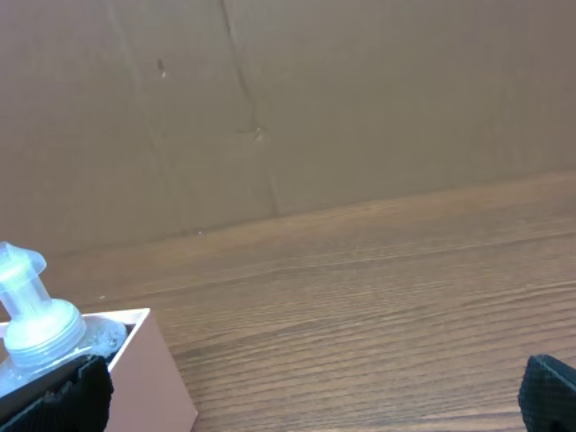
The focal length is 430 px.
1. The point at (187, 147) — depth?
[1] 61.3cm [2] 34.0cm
[1] 61.3cm
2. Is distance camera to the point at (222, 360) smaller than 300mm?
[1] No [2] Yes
[1] No
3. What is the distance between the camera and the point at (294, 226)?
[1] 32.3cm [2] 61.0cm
[2] 61.0cm
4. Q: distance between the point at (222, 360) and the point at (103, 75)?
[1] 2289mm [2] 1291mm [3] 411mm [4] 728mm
[3] 411mm
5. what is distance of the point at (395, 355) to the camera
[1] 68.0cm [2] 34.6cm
[2] 34.6cm
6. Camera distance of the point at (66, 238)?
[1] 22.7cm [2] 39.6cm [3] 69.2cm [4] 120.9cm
[3] 69.2cm
